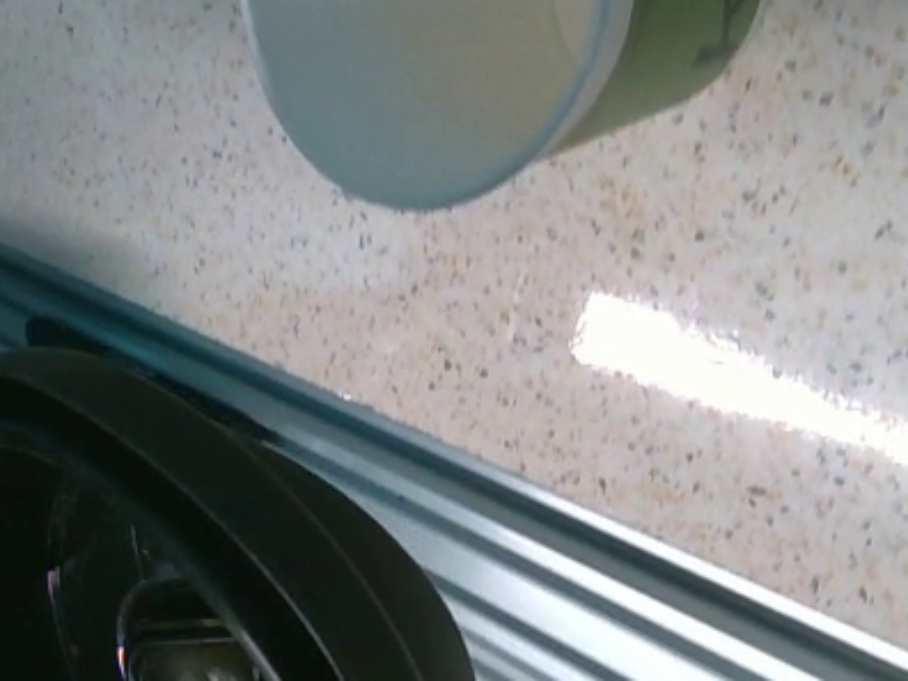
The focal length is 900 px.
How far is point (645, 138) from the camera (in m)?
0.256
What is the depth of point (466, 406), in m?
0.339
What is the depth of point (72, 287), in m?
0.505
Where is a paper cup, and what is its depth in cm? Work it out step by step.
Pixel: (443, 40)
Opposite edges: (253, 52), (732, 52)
Span in pixels = 732 - 253 = 479 px
Actual span ~ 11.2 cm
Distance = focal length * actual span / span in pixels = 900 * 11.2 / 479 = 21.0 cm
